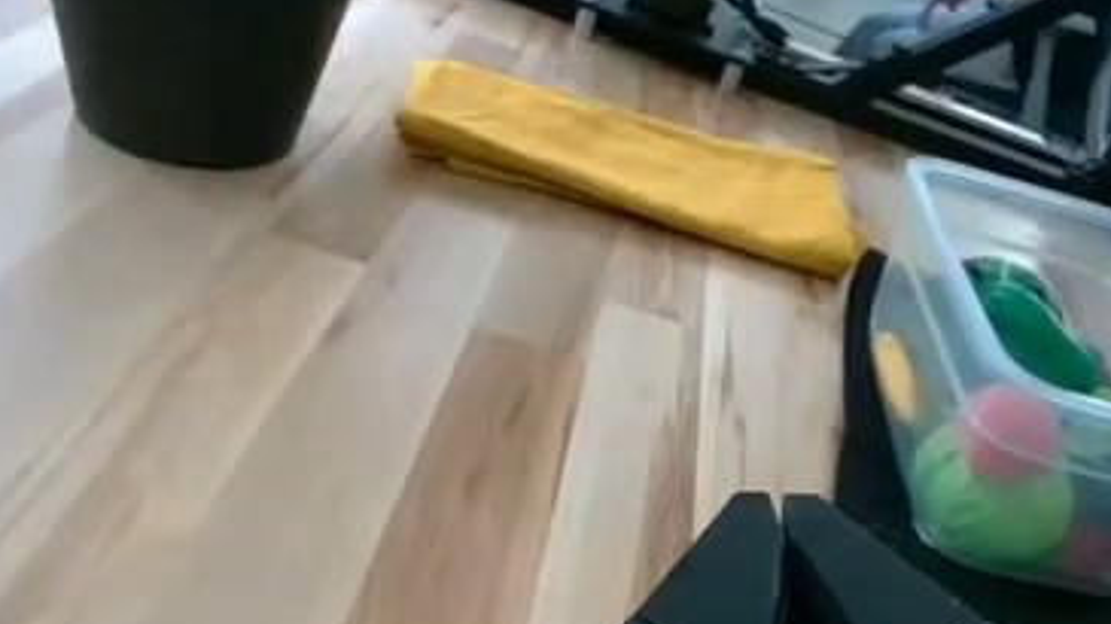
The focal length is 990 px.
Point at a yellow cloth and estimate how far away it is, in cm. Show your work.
Location: (747, 196)
Endpoints: (410, 97), (854, 226)
Apparent size = √((854 - 410)² + (226 - 97)²) = 462 px
Actual size ≈ 22.9 cm
Depth = focal length × actual size / apparent size = 990 × 22.9 / 462 = 49.1 cm
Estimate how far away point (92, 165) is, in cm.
35.7
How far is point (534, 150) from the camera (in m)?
0.476
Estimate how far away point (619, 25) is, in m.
0.680
